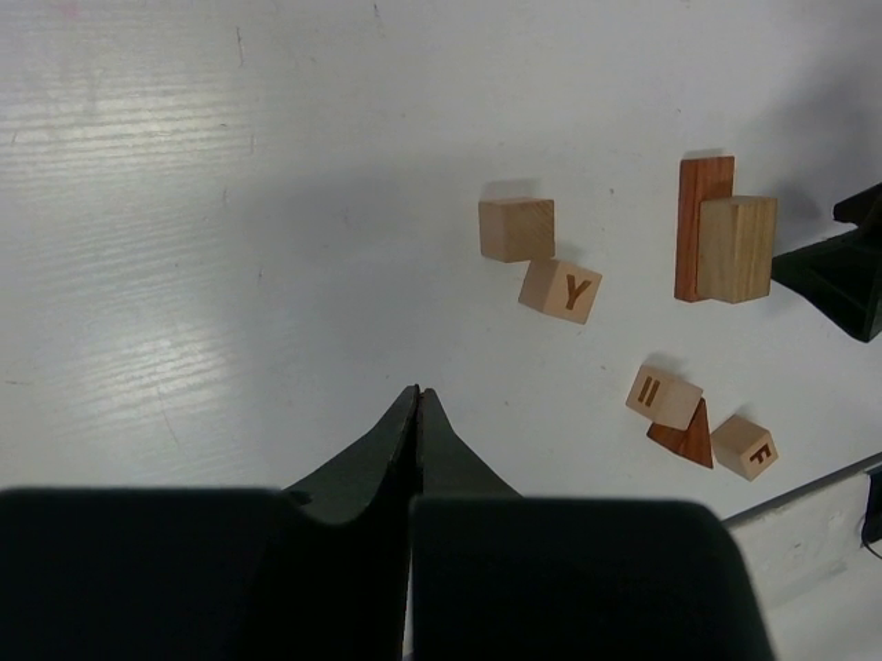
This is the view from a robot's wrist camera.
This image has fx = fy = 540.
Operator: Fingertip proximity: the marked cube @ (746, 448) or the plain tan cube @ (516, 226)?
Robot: The plain tan cube
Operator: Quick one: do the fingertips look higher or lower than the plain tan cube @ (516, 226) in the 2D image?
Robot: Lower
